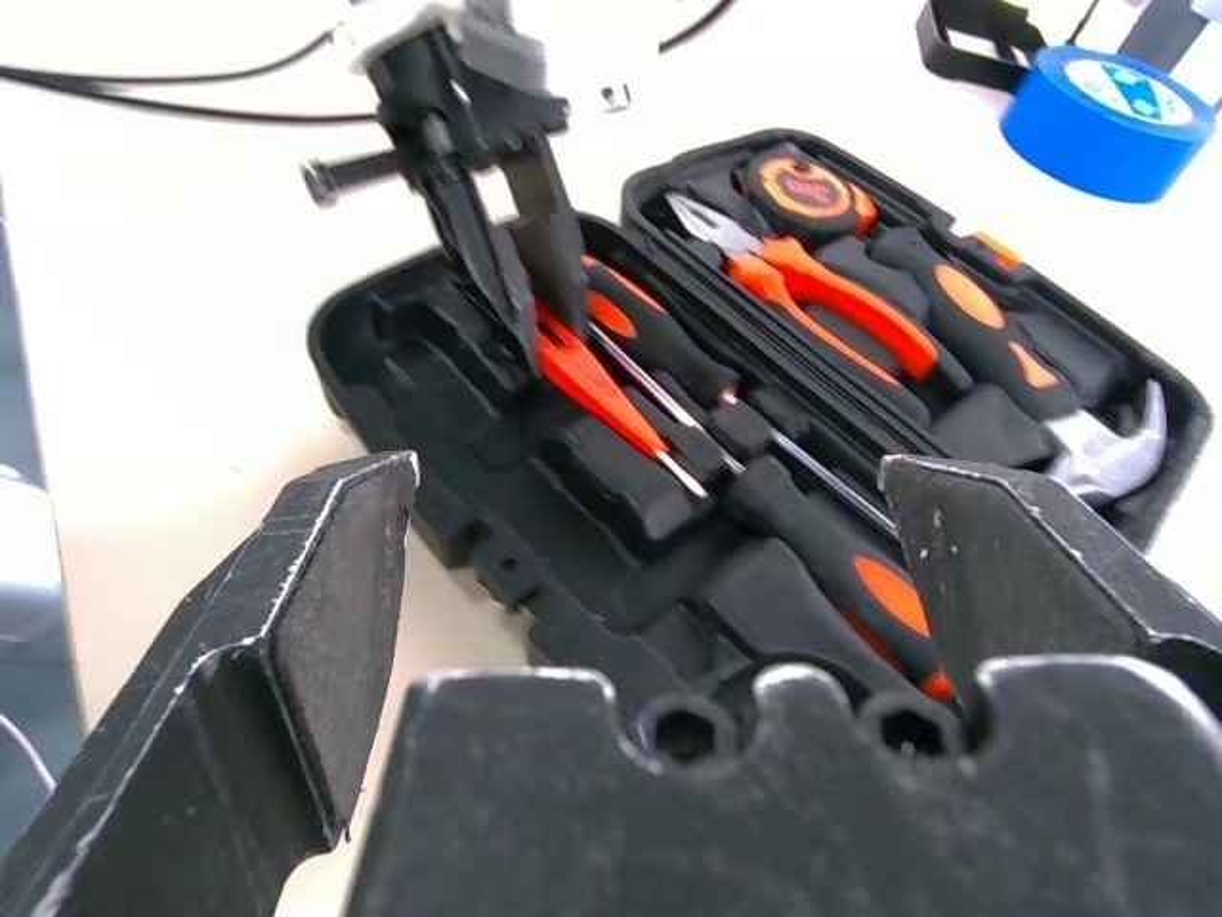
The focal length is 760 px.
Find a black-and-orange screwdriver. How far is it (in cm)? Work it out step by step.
Pixel: (569, 367)
Edge pixels: (538, 333), (703, 498)
Apparent size = √((703 − 538)² + (498 − 333)²) = 233 px
Physical size ≈ 8.3 cm
Distance = focal length × physical size / apparent size = 760 × 8.3 / 233 = 27.1 cm
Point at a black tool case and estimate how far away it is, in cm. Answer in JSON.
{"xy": [642, 587], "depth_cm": 23.1}
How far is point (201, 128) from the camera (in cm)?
35.4
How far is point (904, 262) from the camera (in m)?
0.34
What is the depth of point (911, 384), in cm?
30.3
